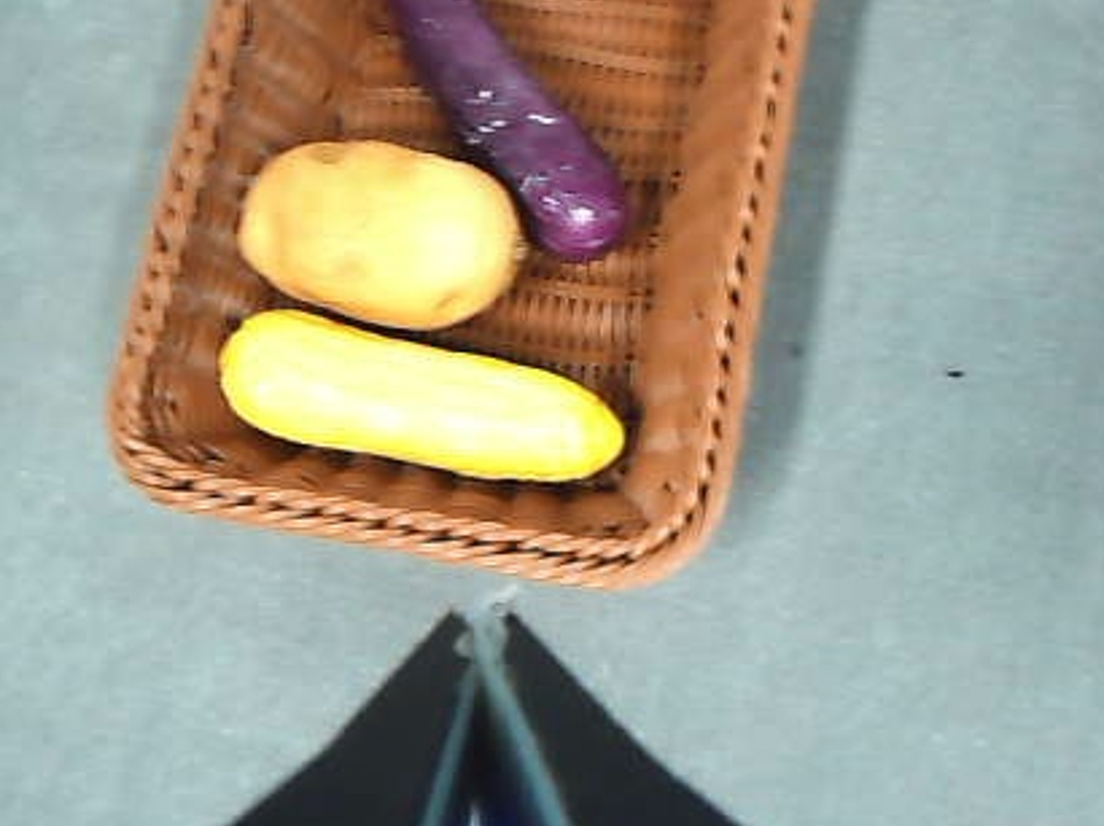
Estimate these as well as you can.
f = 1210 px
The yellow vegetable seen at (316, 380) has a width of 3.7 cm.
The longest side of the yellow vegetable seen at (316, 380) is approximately 12.9 cm.
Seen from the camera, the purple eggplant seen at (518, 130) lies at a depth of 39.2 cm.
